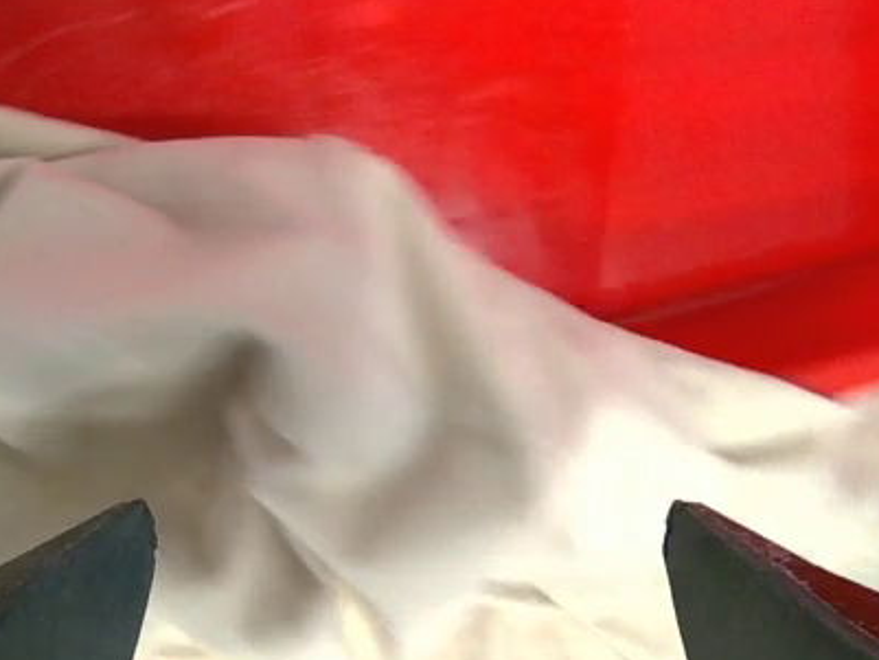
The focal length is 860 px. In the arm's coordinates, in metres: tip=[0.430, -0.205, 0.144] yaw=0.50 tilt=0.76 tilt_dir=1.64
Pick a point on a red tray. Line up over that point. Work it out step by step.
Red tray: at (698, 60)
Spot straight below the gripper: (256, 411)
Offset right in the picture ≈ 0.148 m
Offset up in the picture ≈ 0.111 m
Picture right, in the arm's axes = (cos(yaw), sin(yaw)) = (cos(0.50), sin(0.50)) = (0.878, 0.479)
Picture up, in the arm's axes = (-sin(yaw), cos(yaw)) = (-0.479, 0.878)
Move = offset right × picture right + offset up × picture up = 0.148 × (0.878, 0.479) + 0.111 × (-0.479, 0.878) = (0.077, 0.168) m
Target = tip + move = (0.430, -0.205) + (0.077, 0.168) = (0.507, -0.037) m
Distance to move = √(0.077² + 0.168²) = 0.185 m
Lined up before the move (within 0.02 m)? 0.185 ≥ 0.02, so no
